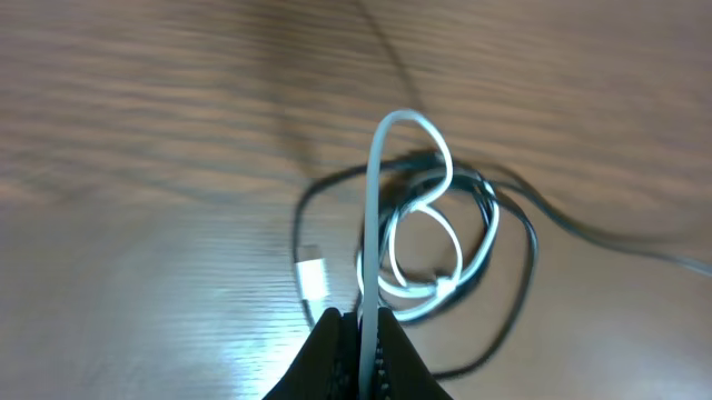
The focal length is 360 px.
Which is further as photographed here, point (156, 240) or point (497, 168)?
point (497, 168)

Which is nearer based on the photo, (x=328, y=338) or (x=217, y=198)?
(x=328, y=338)

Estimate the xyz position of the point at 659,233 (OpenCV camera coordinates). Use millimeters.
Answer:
(254, 28, 302)

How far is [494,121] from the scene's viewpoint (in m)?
0.259

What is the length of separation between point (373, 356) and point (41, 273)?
0.754 feet

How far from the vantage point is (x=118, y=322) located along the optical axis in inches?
8.64

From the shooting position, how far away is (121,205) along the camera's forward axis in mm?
213

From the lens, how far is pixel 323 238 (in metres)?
0.241

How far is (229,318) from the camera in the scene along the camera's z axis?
0.766 feet

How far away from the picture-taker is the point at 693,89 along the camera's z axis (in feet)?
0.966

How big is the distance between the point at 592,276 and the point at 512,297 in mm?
74

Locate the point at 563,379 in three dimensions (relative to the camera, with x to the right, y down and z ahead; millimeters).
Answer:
(170, 149, 296)

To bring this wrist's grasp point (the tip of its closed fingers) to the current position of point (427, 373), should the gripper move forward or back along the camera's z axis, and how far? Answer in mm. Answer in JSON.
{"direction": "back", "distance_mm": 33}

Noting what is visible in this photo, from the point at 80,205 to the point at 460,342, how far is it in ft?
0.880

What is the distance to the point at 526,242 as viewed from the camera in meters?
0.275

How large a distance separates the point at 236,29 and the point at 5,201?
0.163m

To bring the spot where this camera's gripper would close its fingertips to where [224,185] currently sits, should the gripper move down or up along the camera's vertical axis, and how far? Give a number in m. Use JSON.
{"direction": "up", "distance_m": 0.043}

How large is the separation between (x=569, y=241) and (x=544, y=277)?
0.034 meters

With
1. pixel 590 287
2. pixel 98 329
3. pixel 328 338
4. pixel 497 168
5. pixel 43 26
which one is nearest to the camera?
pixel 328 338

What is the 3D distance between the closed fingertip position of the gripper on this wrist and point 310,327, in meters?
0.162

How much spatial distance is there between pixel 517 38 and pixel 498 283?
18.1cm

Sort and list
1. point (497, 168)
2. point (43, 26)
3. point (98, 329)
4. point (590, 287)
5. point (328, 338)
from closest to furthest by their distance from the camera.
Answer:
point (328, 338)
point (43, 26)
point (98, 329)
point (497, 168)
point (590, 287)

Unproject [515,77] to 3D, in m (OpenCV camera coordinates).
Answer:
(0.113, -0.089, 0.259)

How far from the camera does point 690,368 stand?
1.068ft

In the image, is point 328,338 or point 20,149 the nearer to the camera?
point 328,338

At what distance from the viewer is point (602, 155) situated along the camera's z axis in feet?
0.925

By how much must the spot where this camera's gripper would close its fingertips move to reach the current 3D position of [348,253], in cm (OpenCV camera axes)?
(-0.6, 0.3, 15.1)
